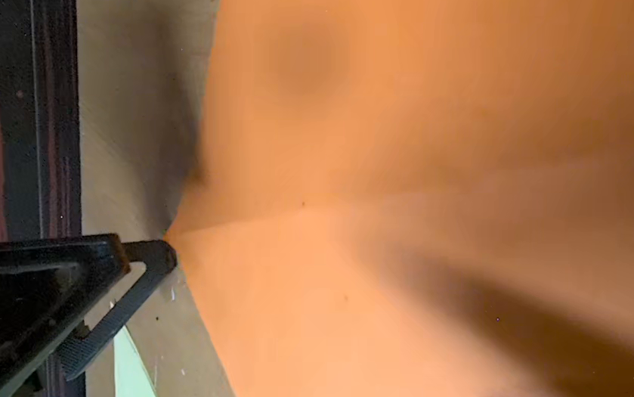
the surface at <189, 91> z distance from camera (inches) = 8.8
the surface at <333, 331> depth value (inches) = 5.3
the surface at <339, 54> camera distance (inches) = 4.9
